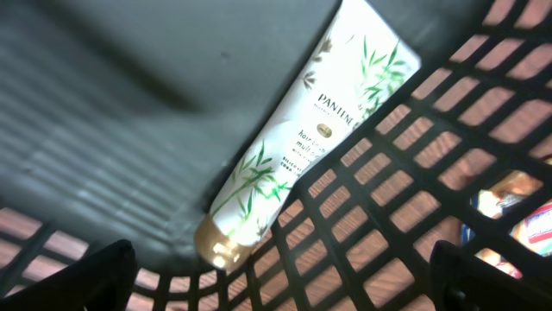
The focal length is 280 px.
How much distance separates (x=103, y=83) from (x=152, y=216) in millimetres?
113

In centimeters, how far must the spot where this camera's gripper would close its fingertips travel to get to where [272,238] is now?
14.0

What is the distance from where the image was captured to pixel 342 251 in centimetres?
17.9

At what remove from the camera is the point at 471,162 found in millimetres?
153

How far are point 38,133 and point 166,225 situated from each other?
11.5cm

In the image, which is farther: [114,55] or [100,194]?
[100,194]

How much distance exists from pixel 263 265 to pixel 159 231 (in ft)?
0.323

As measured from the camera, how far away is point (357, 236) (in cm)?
17.7

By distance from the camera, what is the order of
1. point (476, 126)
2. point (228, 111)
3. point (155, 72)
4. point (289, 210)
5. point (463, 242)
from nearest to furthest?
point (463, 242)
point (476, 126)
point (155, 72)
point (228, 111)
point (289, 210)

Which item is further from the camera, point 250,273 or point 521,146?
point 250,273

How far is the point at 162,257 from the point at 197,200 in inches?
2.60

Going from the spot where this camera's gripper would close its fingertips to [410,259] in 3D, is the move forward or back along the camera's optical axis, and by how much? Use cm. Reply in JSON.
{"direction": "forward", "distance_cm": 5.2}

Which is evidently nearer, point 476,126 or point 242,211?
point 476,126

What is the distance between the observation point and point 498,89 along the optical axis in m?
0.163

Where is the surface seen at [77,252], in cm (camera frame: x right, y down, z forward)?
(-14.9, 7.2, 20.7)

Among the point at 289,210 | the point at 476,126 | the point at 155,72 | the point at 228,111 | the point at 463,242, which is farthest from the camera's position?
the point at 289,210

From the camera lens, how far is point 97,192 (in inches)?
8.62

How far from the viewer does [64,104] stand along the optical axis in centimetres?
18.7

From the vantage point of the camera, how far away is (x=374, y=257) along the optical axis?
163mm

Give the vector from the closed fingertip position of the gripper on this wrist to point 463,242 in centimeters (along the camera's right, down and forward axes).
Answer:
(9.2, 0.8, 4.0)

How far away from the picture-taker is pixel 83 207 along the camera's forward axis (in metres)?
0.218

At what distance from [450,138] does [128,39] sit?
0.210m

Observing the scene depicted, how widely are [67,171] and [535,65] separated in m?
0.312

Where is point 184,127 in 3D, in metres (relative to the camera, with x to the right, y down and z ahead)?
(-0.070, -0.021, 0.209)

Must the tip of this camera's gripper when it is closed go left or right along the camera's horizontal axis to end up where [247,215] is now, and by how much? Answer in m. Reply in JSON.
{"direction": "left", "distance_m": 0.020}

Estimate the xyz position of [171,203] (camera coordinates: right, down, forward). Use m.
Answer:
(-0.089, 0.040, 0.236)

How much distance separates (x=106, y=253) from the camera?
78 mm
